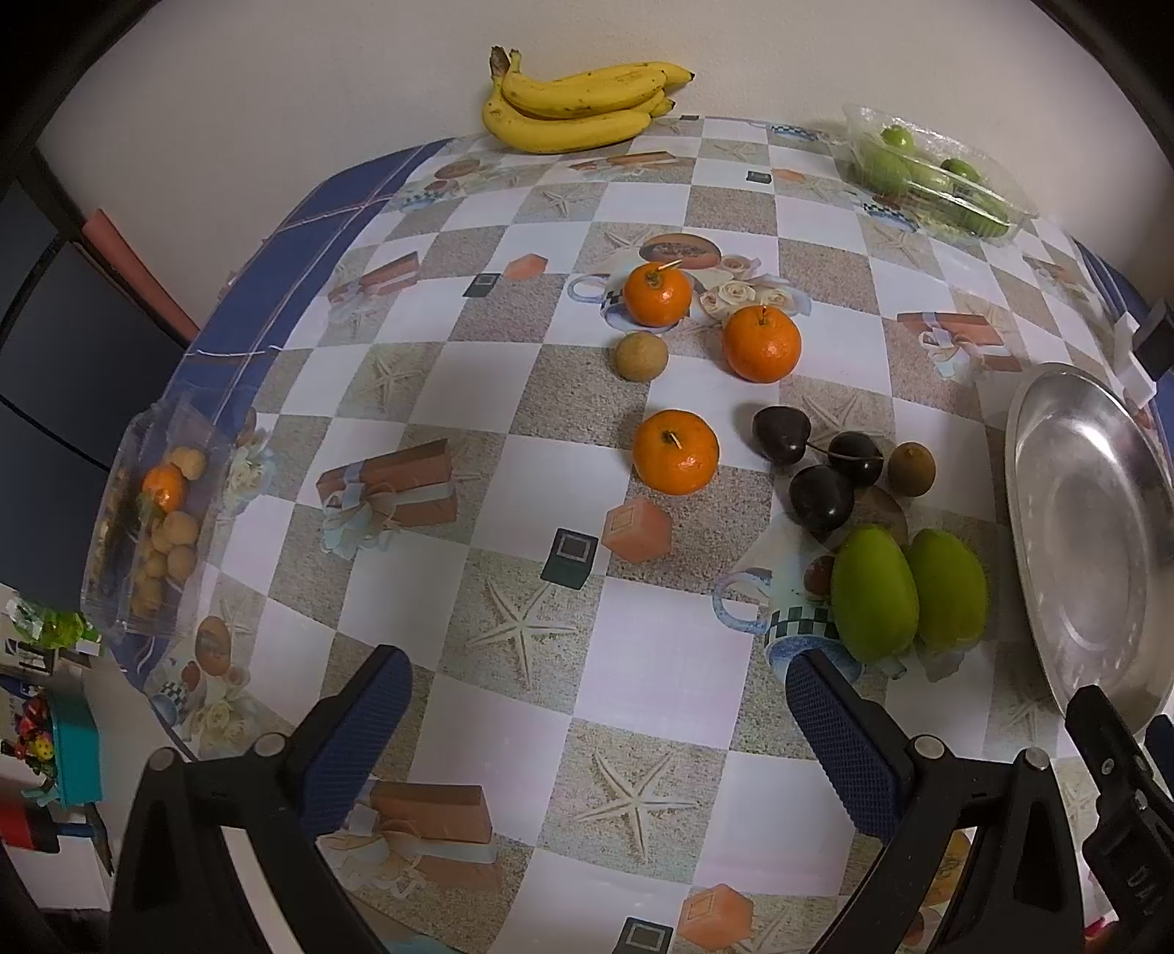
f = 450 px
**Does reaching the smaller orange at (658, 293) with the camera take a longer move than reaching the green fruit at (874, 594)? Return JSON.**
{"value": "yes"}

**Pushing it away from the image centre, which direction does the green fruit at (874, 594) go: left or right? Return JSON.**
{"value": "right"}

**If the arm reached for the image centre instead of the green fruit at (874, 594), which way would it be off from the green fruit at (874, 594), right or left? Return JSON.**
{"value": "left"}

